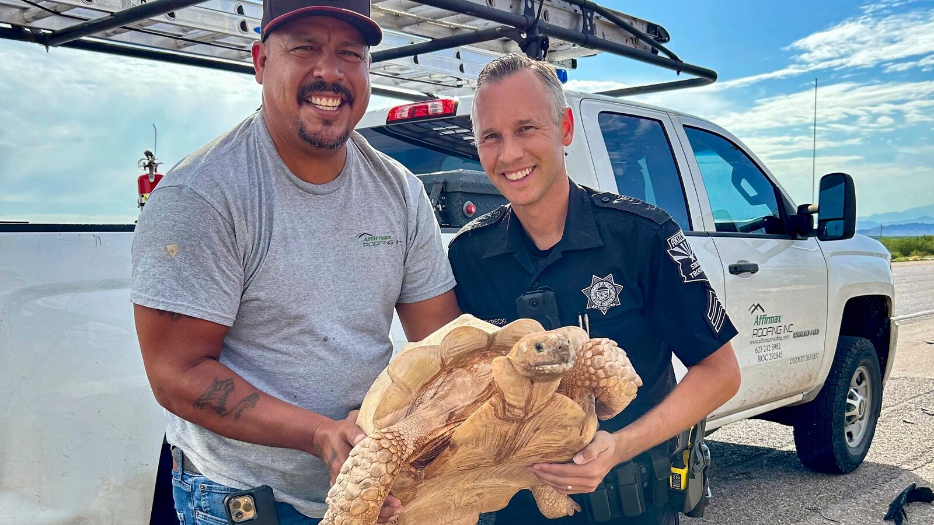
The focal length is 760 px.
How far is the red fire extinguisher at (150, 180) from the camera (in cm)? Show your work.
Edges: (145, 150), (142, 208)
Actual span ~ 26.9 cm
Span in pixels = sqrt((145 - 142)**2 + (208 - 150)**2) = 58 px
Depth = focal length * actual span / span in pixels = 760 * 26.9 / 58 = 352.5 cm
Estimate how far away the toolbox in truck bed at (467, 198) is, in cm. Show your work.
Edges: (440, 225), (503, 197)
Actual span ~ 31.0 cm
Span in pixels = sqrt((503 - 440)**2 + (225 - 197)**2) = 69 px
Depth = focal length * actual span / span in pixels = 760 * 31.0 / 69 = 341.4 cm
